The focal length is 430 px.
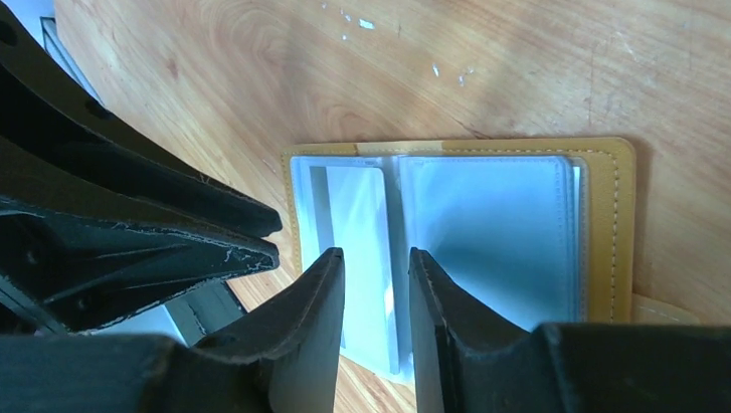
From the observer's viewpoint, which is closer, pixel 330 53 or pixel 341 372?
pixel 330 53

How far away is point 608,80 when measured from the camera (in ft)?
0.35

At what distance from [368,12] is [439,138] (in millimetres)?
57

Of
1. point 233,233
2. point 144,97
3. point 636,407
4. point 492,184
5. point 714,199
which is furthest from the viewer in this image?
point 144,97

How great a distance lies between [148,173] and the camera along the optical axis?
159 millimetres

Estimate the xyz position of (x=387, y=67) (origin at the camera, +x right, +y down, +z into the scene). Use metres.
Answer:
(0.008, -0.052, 0.161)

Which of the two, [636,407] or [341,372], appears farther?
[341,372]

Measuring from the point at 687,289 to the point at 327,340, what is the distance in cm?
9.0

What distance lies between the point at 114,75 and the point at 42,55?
0.31 metres

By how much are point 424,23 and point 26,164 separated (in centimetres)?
12.8

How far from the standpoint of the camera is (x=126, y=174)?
0.16 meters

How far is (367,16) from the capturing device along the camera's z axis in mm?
163

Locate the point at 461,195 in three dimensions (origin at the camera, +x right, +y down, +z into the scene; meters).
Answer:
(0.031, -0.004, 0.138)

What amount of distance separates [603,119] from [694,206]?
0.03 m

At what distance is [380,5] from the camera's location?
157 millimetres

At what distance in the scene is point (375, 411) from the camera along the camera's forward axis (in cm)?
21.5

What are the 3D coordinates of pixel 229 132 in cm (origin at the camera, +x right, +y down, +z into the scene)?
(-8.2, -4.5, 26.4)

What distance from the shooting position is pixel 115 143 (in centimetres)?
15.1

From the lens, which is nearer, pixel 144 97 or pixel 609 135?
pixel 609 135

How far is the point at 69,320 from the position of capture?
15.6 cm

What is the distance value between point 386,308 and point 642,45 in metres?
0.12

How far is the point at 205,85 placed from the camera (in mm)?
275

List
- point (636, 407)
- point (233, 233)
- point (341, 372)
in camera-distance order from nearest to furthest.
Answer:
point (636, 407) → point (233, 233) → point (341, 372)
